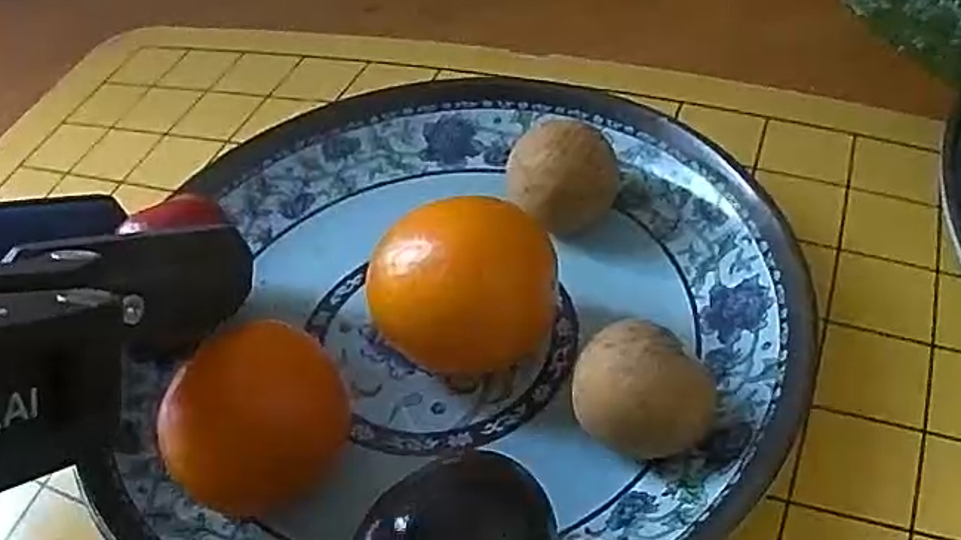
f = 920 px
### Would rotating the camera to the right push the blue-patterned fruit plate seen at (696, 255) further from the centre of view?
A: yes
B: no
B

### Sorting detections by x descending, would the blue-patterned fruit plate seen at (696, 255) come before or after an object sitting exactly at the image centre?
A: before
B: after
A

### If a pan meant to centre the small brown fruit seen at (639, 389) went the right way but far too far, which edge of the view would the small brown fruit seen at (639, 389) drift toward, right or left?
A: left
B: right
A

